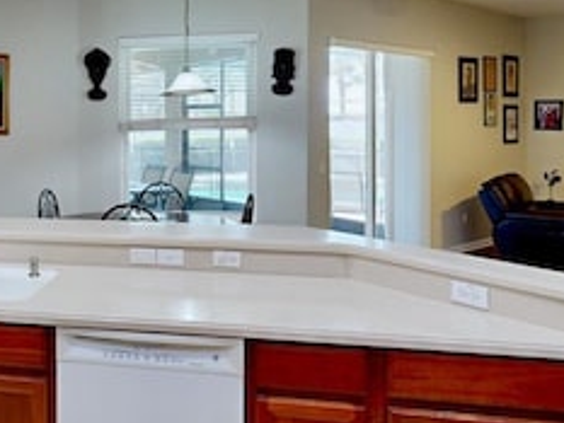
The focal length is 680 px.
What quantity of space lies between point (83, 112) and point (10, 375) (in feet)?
12.7

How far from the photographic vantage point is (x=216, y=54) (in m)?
5.67

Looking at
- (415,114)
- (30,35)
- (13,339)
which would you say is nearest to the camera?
(13,339)

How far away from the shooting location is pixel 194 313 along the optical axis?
213 centimetres

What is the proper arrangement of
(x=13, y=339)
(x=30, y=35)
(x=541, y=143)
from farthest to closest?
(x=541, y=143)
(x=30, y=35)
(x=13, y=339)

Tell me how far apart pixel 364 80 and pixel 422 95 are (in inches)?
23.4

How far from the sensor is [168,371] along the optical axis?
81.6 inches

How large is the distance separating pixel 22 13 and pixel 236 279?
3.66 m

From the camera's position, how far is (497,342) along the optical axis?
6.67 ft

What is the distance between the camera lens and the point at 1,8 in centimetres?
494

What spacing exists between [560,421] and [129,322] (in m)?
1.16

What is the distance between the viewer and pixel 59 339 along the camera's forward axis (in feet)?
6.77

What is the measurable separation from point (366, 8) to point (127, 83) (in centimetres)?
228

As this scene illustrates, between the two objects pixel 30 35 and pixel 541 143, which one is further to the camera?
pixel 541 143

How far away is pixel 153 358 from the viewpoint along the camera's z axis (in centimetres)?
207

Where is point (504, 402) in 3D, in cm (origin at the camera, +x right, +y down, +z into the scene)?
(56, 49, 207)

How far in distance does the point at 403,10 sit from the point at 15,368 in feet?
18.5

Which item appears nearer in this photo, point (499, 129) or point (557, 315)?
point (557, 315)

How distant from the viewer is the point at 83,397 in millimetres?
2083

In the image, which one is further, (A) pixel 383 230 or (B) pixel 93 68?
(A) pixel 383 230

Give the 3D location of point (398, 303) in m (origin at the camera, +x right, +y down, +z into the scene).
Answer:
(0.34, 0.28, 2.38)

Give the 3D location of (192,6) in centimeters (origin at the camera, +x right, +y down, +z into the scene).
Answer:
(-75, -172, 550)

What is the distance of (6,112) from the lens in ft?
16.6
